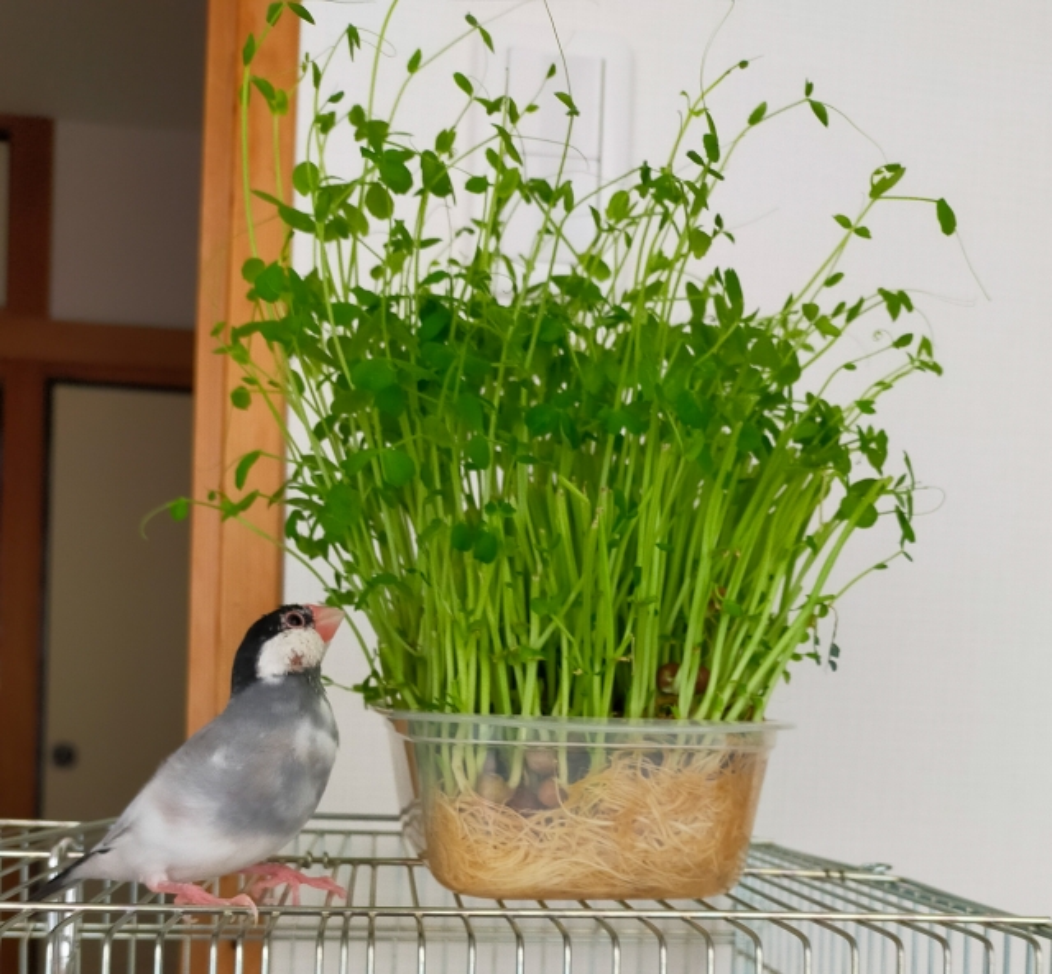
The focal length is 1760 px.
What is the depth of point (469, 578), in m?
0.606
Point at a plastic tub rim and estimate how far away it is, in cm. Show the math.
Location: (581, 726)
Edge pixels: (373, 710), (788, 730)
Size in the image = sqrt((788 - 373)^2 + (730 - 710)^2) = 415 px
Physical size: about 13.8 cm
Depth = focal length * physical size / size in the image = 1760 * 13.8 / 415 = 58.5 cm
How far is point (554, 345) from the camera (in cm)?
61.3
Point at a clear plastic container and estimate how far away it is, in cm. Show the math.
Location: (579, 804)
Edge pixels: (401, 797), (753, 810)
Size in the image = sqrt((753 - 401)^2 + (810 - 797)^2) = 352 px
Physical size: about 11.8 cm
Depth = focal length * physical size / size in the image = 1760 * 11.8 / 352 = 59.0 cm
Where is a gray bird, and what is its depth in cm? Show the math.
Location: (234, 776)
Edge pixels: (155, 891), (342, 615)
Size in the image = sqrt((342 - 155)^2 + (891 - 615)^2) = 333 px
Physical size: about 11.4 cm
Depth = focal length * physical size / size in the image = 1760 * 11.4 / 333 = 60.3 cm
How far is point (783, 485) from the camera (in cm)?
64.2
